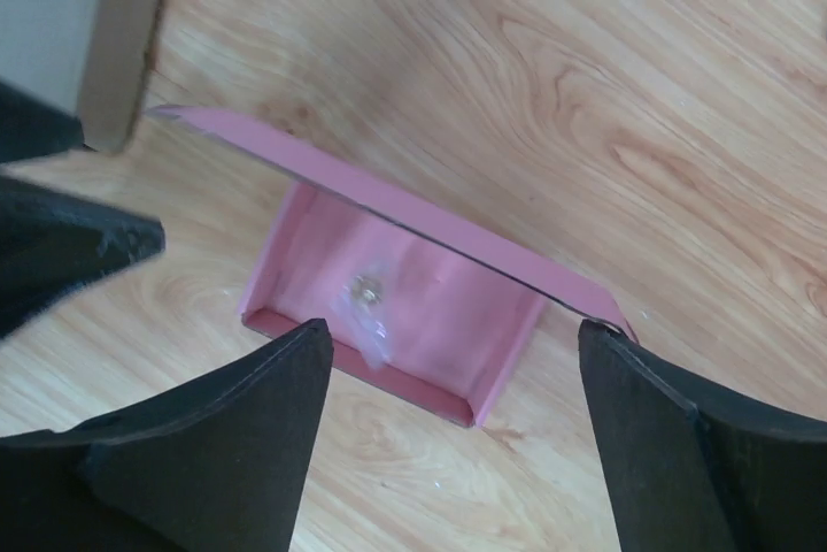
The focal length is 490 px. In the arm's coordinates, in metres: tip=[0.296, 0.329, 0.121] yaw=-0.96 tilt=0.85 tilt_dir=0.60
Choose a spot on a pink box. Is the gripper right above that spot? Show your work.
Pink box: at (471, 286)
Going straight down, the gripper lands at: (445, 302)
Error right in the picture ≈ 0.013 m
Error up in the picture ≈ 0.008 m
Picture right, in the arm's axes = (cos(yaw), sin(yaw)) = (cos(-0.96), sin(-0.96)) = (0.574, -0.819)
Picture up, in the arm's axes = (-sin(yaw), cos(yaw)) = (0.819, 0.574)
Move = error right * picture right + error up * picture up = 0.013 * (0.574, -0.819) + 0.008 * (0.819, 0.574) = (0.014, -0.006) m
New position = tip + move = (0.296, 0.329) + (0.014, -0.006) = (0.310, 0.323) m
Length of the move = sqrt(0.014^2 + (-0.006)^2) = 0.015 m
Lined up (within 0.02 m)? 0.015 < 0.02, so yes
